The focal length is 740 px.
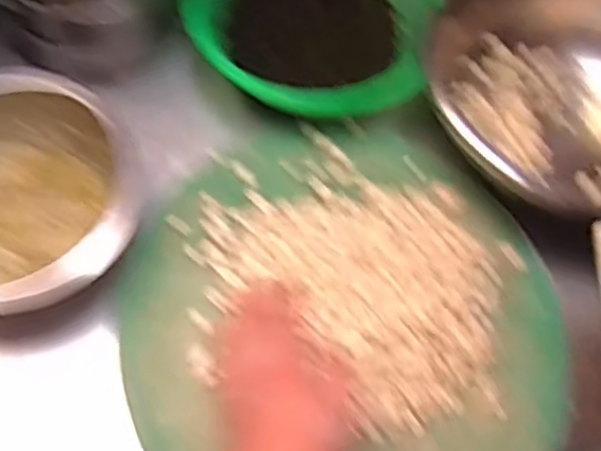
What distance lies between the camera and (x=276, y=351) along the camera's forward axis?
0.543 meters

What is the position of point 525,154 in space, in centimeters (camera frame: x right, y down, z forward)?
(24.3, -7.9, 81.9)

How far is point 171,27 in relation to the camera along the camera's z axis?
2.600ft

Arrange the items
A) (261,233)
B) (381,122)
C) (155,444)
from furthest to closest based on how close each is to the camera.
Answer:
1. (381,122)
2. (261,233)
3. (155,444)

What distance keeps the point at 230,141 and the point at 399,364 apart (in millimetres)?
288

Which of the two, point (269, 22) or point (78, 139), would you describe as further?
point (269, 22)

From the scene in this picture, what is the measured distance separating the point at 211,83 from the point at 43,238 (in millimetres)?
245

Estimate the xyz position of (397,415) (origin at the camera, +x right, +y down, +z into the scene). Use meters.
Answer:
(0.081, 0.159, 0.658)

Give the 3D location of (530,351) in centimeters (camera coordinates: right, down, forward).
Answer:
(21.0, 11.4, 71.2)

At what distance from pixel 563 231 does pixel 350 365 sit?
0.260 metres

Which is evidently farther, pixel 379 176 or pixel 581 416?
pixel 379 176

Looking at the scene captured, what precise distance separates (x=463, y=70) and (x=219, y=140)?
11.44 inches

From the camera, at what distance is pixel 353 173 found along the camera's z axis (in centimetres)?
75.9

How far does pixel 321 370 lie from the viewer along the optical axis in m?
0.533

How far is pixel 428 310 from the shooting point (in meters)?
0.676

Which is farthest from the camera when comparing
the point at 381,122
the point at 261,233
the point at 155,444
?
the point at 381,122

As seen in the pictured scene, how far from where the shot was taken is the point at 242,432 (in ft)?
1.744

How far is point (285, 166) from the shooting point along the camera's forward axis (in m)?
0.757

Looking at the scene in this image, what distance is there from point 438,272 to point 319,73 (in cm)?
25.5

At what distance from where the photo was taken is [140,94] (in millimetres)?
792

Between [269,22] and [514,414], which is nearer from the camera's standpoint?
[514,414]

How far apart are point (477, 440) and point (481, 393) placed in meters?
0.040

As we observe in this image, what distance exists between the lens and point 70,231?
0.705 meters
